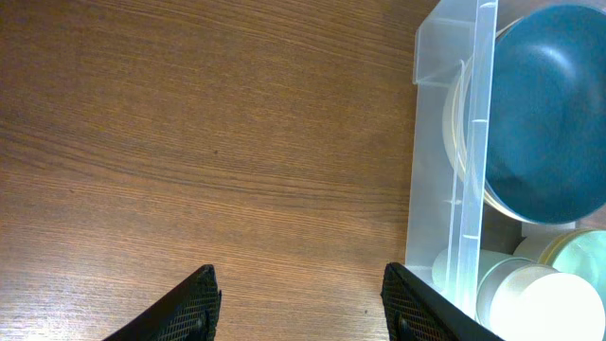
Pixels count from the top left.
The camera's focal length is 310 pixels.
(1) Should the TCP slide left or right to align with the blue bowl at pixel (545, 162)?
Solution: right
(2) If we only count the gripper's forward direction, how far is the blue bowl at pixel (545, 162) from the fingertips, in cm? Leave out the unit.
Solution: 24.0
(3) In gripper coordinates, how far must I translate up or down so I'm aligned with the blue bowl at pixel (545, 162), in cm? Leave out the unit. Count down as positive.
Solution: 6.9
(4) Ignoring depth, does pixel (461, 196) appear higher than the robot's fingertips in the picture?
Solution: yes
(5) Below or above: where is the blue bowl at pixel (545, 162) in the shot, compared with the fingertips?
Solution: above
